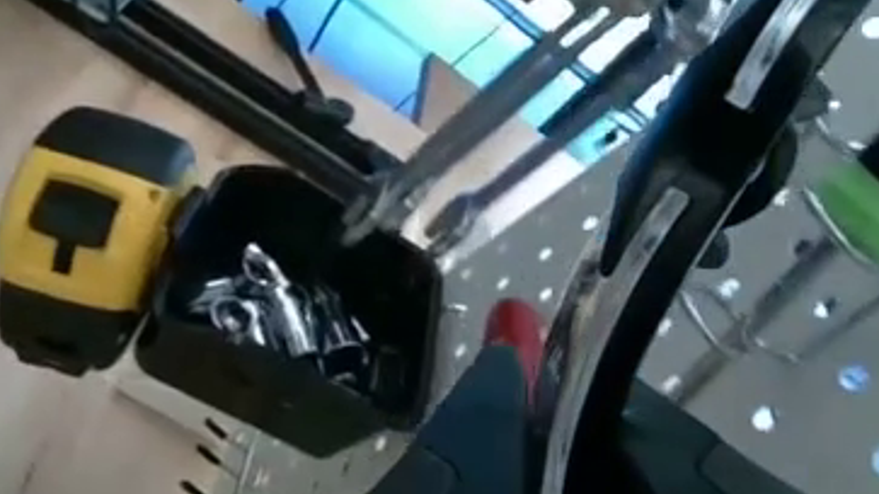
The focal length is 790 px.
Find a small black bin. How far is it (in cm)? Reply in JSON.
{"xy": [265, 207], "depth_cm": 35.0}
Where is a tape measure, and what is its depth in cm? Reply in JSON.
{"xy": [102, 182], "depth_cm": 26.6}
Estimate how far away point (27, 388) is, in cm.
43.9
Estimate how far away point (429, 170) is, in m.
0.267
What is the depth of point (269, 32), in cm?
81.6
